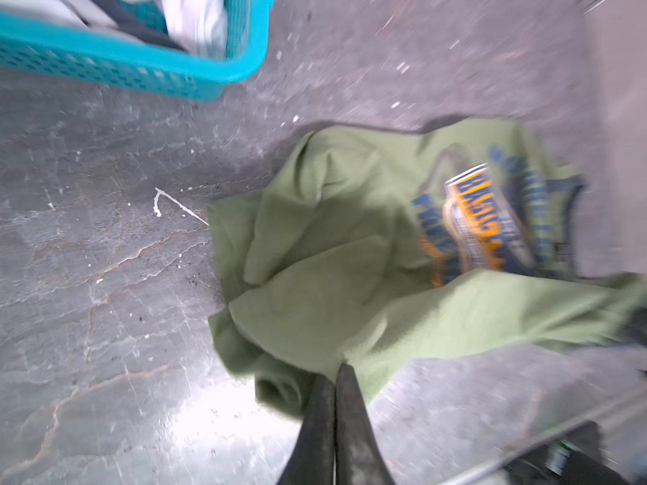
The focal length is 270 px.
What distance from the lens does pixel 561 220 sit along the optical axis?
1.382 feet

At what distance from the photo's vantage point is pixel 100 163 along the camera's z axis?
25.1 centimetres

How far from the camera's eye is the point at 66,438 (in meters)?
0.232

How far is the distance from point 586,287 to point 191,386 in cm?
38.4

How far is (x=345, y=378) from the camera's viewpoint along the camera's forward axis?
3.44 inches

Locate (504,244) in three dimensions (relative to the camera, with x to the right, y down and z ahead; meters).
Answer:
(0.253, 0.002, 0.365)

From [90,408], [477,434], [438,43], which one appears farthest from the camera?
[438,43]

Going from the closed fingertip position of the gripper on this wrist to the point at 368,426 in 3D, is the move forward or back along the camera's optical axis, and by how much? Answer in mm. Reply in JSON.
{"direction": "back", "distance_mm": 24}

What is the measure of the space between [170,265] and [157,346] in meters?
0.068

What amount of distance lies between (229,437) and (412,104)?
0.422 metres

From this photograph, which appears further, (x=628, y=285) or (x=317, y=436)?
(x=628, y=285)

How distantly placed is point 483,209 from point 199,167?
35.6cm

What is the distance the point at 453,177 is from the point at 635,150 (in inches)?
18.58

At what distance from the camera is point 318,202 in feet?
0.952

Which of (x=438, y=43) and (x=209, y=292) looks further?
(x=438, y=43)

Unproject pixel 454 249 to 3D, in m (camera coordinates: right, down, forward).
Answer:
(0.173, 0.008, 0.348)

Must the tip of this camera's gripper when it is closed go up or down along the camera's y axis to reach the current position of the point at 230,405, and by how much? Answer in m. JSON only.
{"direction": "down", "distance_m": 0.097}

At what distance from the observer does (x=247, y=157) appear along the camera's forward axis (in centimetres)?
29.1

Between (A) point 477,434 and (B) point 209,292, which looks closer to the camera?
(B) point 209,292

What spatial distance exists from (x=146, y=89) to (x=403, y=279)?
1.054 ft

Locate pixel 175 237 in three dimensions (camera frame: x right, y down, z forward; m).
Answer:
(-0.140, -0.005, 0.265)

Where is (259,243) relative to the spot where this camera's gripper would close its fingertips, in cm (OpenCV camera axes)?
(-6.5, -4.8, 17.3)

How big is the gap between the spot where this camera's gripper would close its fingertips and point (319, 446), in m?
0.031

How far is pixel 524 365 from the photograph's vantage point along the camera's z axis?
15.41 inches

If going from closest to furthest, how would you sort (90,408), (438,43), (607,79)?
(90,408)
(438,43)
(607,79)

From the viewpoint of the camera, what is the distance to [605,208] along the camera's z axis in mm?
493

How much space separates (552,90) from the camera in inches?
18.57
